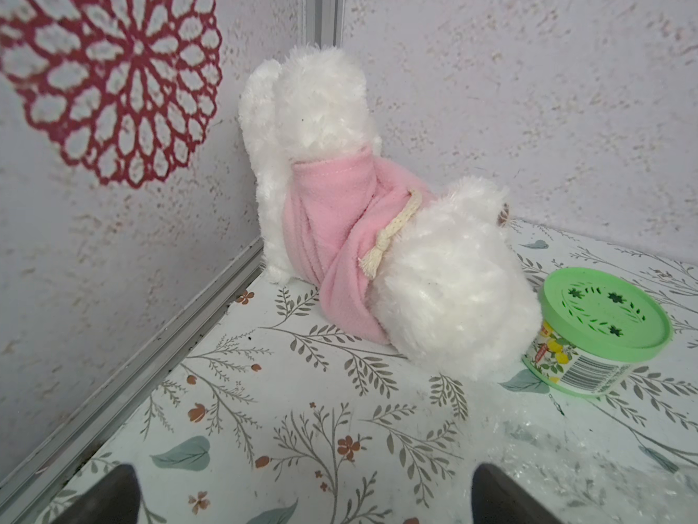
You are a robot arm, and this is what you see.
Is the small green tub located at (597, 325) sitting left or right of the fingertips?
right
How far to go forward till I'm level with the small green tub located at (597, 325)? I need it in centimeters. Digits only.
10.7
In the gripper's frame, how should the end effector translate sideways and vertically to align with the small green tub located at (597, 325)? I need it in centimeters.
16.4 to the right, 2.3 down
